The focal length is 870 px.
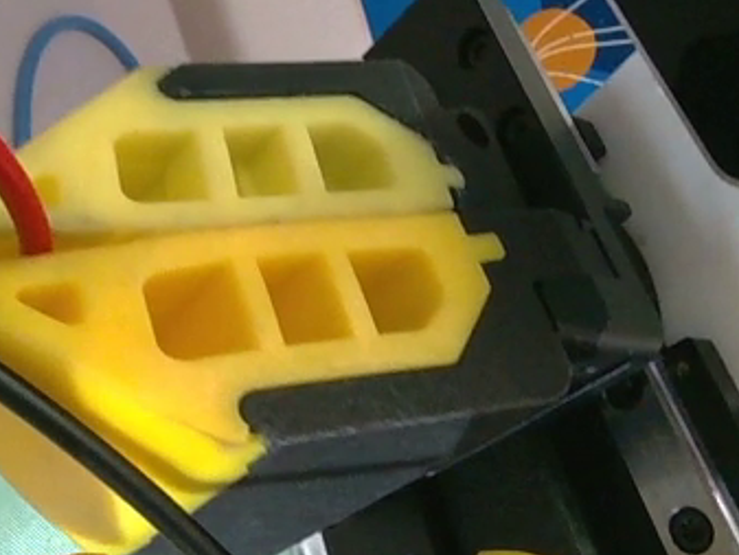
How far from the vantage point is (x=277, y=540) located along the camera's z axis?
111 mm

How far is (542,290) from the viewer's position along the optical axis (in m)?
0.105

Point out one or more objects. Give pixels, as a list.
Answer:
- black wire (18,387)

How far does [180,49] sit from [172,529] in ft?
2.095

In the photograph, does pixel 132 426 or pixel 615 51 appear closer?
pixel 132 426

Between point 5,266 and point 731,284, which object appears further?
point 731,284

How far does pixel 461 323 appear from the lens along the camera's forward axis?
9.8 cm

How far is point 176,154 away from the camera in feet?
0.327

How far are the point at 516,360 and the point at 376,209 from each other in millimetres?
23

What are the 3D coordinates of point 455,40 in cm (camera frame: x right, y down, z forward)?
(1.3, -3.7, 13.6)

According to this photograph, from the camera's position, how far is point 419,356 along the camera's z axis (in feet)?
0.306

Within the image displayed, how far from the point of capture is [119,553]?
0.307ft

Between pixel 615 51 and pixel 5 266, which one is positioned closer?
pixel 5 266

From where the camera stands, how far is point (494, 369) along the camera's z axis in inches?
3.78

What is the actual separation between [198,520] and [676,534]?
0.065 metres

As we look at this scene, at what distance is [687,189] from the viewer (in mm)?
123

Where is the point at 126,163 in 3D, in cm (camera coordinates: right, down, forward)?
(-2.8, -1.3, 9.7)
